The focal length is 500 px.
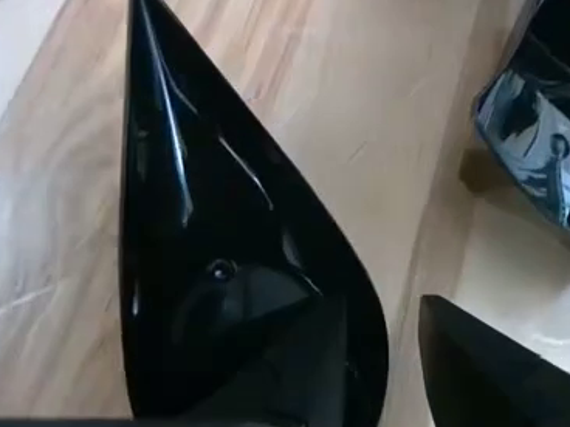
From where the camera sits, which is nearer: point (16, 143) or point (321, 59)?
point (16, 143)

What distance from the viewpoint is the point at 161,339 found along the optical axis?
0.317ft

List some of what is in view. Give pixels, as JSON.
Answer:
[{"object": "teardrop plate", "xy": [230, 277]}]

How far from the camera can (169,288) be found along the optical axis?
98 millimetres

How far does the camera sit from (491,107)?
3.55 inches

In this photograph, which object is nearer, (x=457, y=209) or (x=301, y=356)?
(x=301, y=356)

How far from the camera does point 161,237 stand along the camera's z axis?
0.10m

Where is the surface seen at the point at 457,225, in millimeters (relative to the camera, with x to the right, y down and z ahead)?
(44, 3, 124)

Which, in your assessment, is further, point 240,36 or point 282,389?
point 240,36

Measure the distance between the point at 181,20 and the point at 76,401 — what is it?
0.261ft

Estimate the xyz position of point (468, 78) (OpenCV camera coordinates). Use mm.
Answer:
(50, -37, 133)

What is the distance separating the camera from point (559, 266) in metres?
0.13

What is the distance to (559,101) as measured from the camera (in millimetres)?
139

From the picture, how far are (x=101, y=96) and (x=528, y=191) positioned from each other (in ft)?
0.28

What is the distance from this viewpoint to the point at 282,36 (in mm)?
119

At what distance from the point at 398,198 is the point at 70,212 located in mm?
71

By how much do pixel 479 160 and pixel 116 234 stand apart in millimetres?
90

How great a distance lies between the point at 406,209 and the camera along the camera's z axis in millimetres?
120
